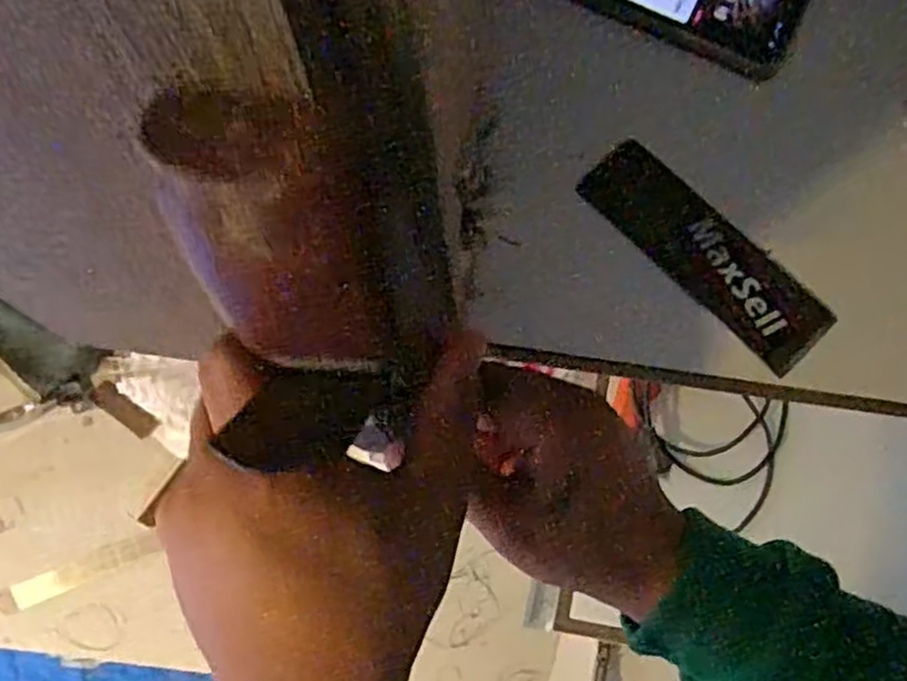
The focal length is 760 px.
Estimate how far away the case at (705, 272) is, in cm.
36.2
